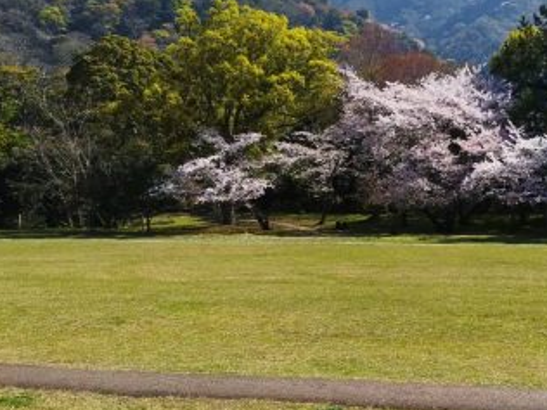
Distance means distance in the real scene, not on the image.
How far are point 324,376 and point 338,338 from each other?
7.44ft

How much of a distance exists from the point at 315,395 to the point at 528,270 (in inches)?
499

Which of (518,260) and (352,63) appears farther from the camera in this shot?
(352,63)

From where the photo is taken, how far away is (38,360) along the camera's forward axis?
10041mm

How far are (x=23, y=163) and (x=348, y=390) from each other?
44.2 m

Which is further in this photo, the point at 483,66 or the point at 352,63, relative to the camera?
the point at 352,63

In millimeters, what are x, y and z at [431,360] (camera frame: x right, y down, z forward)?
(1826, 1799, 9424)

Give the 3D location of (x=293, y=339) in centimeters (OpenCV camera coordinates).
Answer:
(27, 179, 1100)

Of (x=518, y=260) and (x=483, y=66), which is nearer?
(x=518, y=260)

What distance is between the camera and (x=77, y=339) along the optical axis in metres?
11.4

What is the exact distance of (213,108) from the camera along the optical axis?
43854 millimetres

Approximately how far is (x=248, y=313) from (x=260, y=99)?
99.8 ft

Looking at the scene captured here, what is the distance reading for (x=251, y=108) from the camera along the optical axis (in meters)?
43.5

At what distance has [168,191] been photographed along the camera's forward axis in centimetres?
4167

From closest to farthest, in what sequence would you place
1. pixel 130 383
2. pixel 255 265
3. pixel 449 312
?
1. pixel 130 383
2. pixel 449 312
3. pixel 255 265

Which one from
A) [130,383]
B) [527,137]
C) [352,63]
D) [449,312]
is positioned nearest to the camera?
[130,383]

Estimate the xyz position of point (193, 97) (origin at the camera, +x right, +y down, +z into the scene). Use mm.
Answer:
(-4120, -5582, 43945)

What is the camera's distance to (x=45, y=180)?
4833 cm

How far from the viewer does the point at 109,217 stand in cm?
4558

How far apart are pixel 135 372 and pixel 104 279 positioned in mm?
10155

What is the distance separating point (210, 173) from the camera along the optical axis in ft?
135

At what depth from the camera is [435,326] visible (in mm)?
11720

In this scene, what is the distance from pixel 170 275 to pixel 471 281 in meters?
7.06
